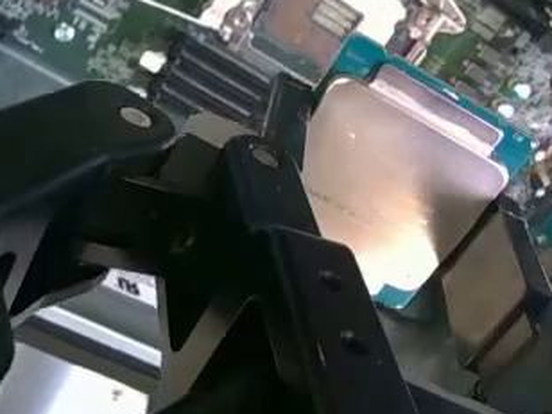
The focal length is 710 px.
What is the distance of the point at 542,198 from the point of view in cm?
35.4

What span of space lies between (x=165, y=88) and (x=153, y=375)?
0.153 m

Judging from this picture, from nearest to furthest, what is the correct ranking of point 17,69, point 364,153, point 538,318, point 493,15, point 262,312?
point 262,312, point 538,318, point 364,153, point 493,15, point 17,69

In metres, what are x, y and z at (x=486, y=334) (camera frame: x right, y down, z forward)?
(0.039, 0.023, 0.127)

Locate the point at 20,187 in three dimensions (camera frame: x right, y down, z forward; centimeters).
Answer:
(-2.9, -0.2, 8.5)

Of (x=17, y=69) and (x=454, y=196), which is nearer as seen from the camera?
(x=454, y=196)

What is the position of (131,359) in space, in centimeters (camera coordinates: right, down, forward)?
(-4.5, 4.9, 23.6)

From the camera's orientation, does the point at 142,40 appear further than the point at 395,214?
Yes

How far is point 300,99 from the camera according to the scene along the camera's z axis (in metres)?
0.137

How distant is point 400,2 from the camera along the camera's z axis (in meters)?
0.311

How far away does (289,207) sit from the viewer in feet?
0.333

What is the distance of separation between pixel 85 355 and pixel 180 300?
14.3cm

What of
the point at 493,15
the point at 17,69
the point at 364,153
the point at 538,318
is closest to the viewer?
the point at 538,318

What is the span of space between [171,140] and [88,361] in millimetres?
147

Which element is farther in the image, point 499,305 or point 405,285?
point 405,285

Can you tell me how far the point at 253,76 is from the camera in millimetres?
336

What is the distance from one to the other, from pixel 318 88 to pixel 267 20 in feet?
0.642

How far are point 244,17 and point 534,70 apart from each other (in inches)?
5.42

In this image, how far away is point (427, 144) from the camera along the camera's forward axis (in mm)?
136

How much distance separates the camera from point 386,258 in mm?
153

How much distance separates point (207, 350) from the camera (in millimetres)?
95

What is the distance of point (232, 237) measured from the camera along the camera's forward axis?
0.098m
